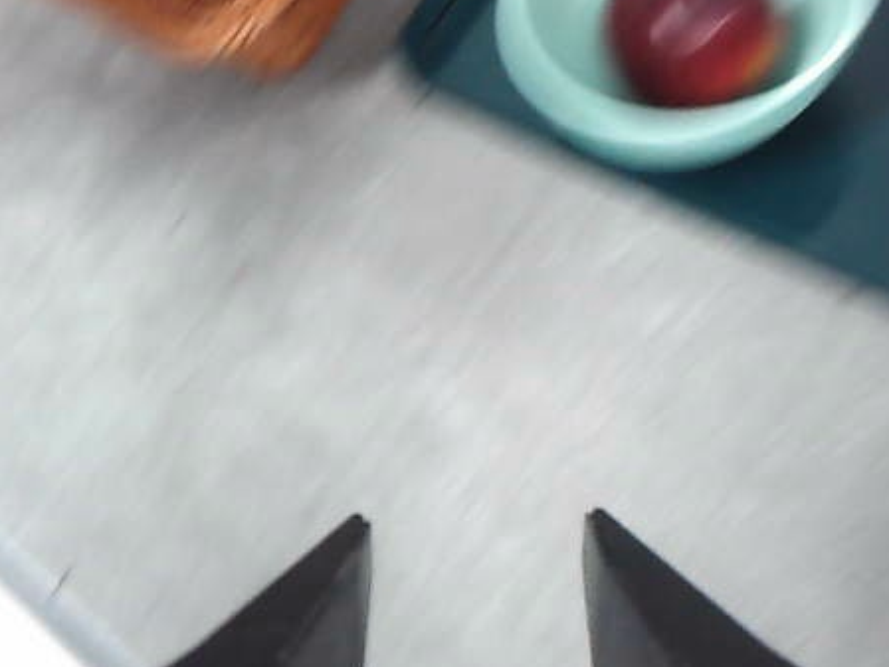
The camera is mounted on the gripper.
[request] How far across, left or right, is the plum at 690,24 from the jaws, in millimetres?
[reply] 70 mm right
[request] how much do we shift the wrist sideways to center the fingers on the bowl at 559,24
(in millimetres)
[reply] 31 mm right
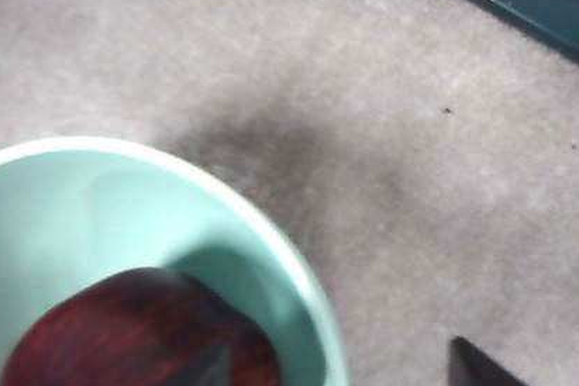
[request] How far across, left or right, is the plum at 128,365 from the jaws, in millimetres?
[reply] 44 mm left
